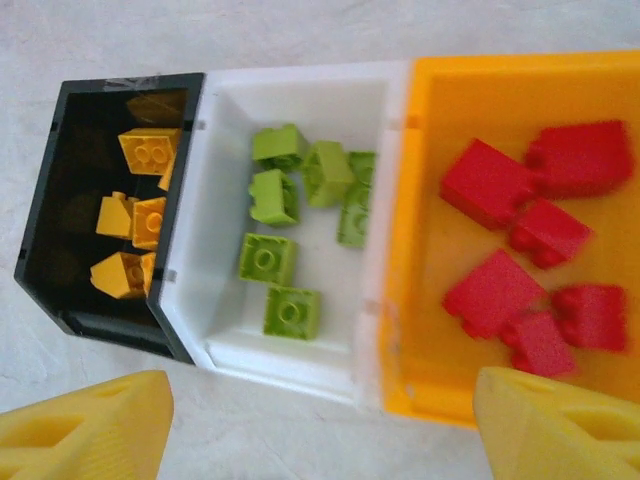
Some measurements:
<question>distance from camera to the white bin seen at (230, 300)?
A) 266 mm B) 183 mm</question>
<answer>A)</answer>
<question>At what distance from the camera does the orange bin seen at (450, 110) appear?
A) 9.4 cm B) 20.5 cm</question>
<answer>B)</answer>
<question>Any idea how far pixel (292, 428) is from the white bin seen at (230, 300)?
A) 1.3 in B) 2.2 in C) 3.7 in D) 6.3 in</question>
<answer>C)</answer>
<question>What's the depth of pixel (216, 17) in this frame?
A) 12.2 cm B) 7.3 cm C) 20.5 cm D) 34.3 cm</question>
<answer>D)</answer>
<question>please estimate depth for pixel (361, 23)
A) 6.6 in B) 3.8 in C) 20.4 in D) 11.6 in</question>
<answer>D)</answer>
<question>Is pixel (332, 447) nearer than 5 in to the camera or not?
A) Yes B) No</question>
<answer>B)</answer>
